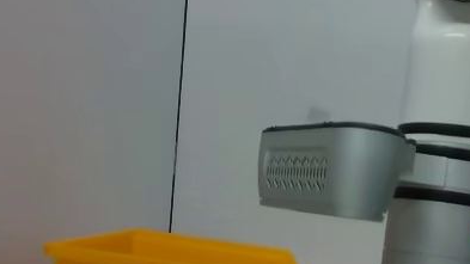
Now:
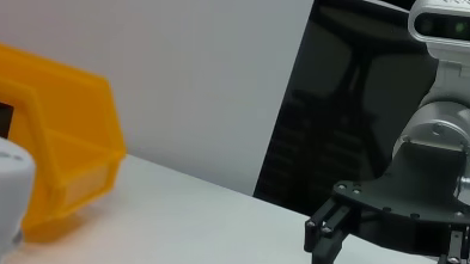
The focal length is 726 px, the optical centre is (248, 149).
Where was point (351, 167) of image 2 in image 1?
out of view
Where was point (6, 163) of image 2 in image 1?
out of view
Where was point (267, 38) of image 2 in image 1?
hidden
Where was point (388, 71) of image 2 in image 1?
out of view
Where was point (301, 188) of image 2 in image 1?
out of view
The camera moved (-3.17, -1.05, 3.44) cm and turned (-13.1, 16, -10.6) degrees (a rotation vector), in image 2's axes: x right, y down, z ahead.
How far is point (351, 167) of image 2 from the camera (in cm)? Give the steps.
In image 1: out of view, so can't triangulate
Depth ≈ 171.0 cm
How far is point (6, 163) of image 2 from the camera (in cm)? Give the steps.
In image 1: out of view, so can't triangulate
Depth ≈ 16.0 cm
